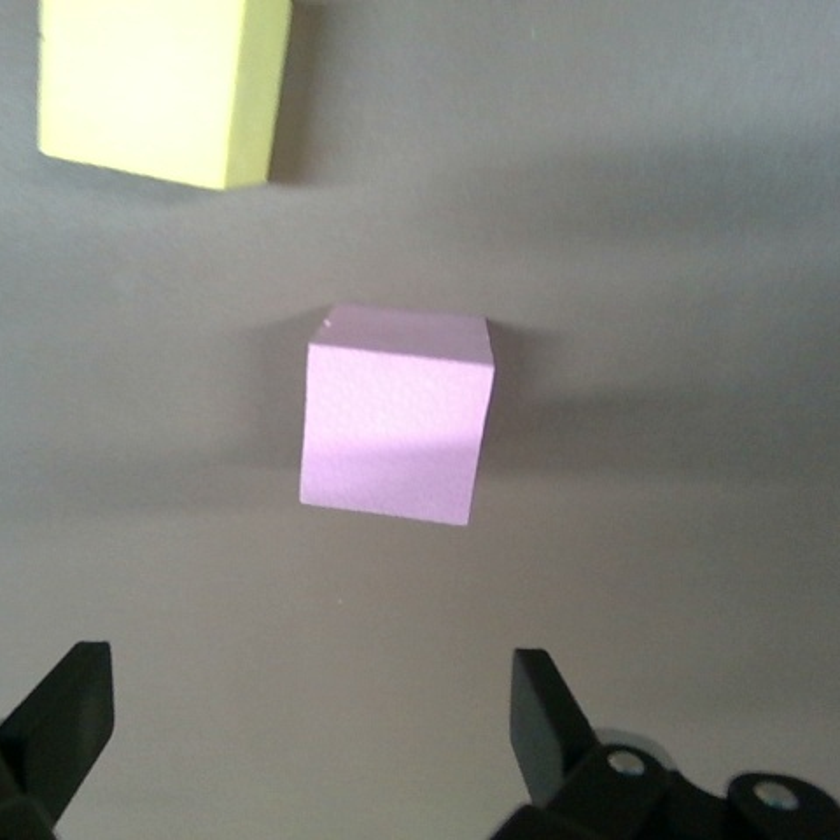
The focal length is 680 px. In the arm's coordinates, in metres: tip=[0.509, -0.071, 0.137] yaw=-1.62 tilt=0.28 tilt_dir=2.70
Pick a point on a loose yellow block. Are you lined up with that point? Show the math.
Loose yellow block: at (158, 88)
Going straight down, the gripper lands at: (367, 456)
Offset right in the image ≈ -0.053 m
Offset up in the image ≈ 0.142 m
Image right, in the arm's axes = (cos(yaw), sin(yaw)) = (cos(-1.62), sin(-1.62)) = (-0.049, -0.999)
Image up, in the arm's axes = (-sin(yaw), cos(yaw)) = (0.999, -0.049)
Move = offset right * image right + offset up * image up = -0.053 * (-0.049, -0.999) + 0.142 * (0.999, -0.049) = (0.144, 0.046) m
New position = tip + move = (0.509, -0.071) + (0.144, 0.046) = (0.653, -0.025) m
Distance to move = sqrt(0.144^2 + 0.046^2) = 0.151 m
Lined up (within 0.02 m)? 0.151 >= 0.02, so no
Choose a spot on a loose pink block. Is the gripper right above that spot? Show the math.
Loose pink block: at (398, 438)
Going straight down, the gripper lands at: (367, 456)
Offset right in the image ≈ 0.016 m
Offset up in the image ≈ 0.033 m
Image right, in the arm's axes = (cos(yaw), sin(yaw)) = (cos(-1.62), sin(-1.62)) = (-0.049, -0.999)
Image up, in the arm's axes = (-sin(yaw), cos(yaw)) = (0.999, -0.049)
Move = offset right * image right + offset up * image up = 0.016 * (-0.049, -0.999) + 0.033 * (0.999, -0.049) = (0.032, -0.018) m
New position = tip + move = (0.509, -0.071) + (0.032, -0.018) = (0.541, -0.089) m
Distance to move = sqrt(0.032^2 + (-0.018)^2) = 0.037 m
Lined up (within 0.02 m)? 0.037 >= 0.02, so no
